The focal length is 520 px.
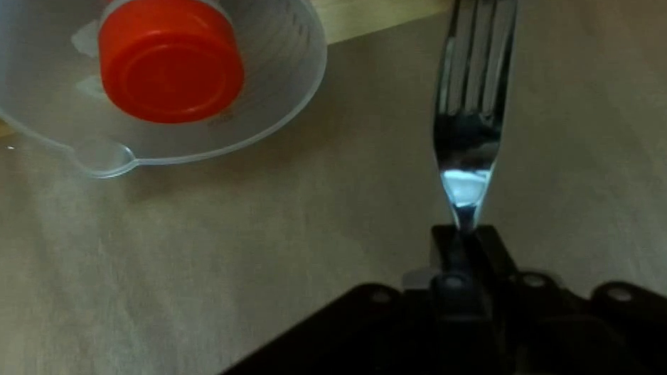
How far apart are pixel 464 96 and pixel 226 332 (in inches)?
6.98

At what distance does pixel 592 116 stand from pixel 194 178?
237 millimetres

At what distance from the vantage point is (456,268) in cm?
13.3

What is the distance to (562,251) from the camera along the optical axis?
0.27 metres

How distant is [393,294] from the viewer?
119 millimetres

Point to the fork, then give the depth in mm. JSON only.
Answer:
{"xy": [471, 128], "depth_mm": 168}

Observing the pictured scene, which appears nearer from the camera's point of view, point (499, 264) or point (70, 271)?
point (499, 264)

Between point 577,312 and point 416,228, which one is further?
point 416,228

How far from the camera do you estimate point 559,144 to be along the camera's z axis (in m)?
0.29

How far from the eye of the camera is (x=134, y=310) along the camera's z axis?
0.29 m

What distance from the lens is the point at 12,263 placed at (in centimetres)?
30.7

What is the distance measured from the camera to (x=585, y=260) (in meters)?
0.26

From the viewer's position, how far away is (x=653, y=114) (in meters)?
0.29

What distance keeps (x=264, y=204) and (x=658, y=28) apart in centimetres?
26.7

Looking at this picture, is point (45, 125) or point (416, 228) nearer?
point (45, 125)

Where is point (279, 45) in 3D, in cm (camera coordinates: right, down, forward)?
(-2.7, -7.0, 26.2)

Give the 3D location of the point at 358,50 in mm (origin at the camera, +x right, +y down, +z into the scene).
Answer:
(16, -89, 339)

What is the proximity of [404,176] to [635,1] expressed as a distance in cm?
19.7
